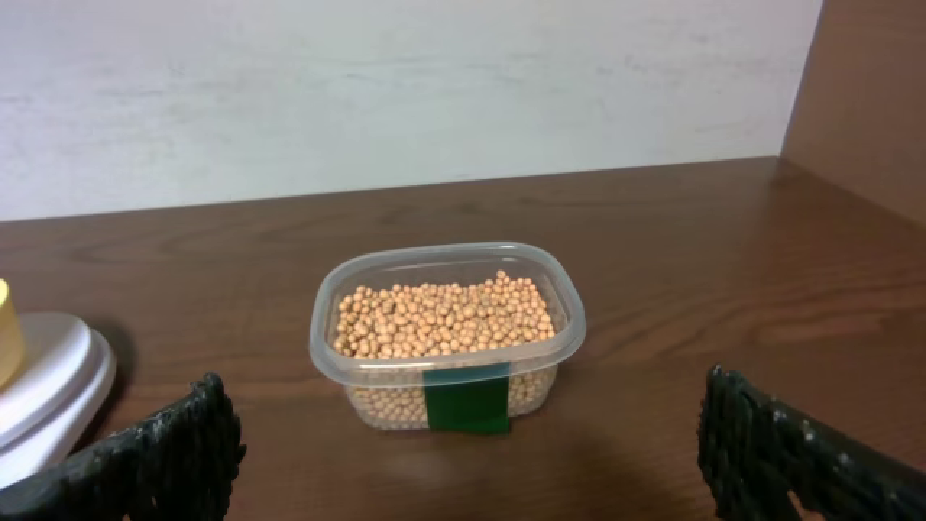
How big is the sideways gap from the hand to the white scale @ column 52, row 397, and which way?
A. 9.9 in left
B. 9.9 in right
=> A. 9.9 in left
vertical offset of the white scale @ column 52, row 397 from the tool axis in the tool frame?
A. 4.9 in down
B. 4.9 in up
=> A. 4.9 in down
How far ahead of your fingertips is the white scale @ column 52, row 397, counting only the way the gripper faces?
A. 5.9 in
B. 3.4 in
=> A. 5.9 in
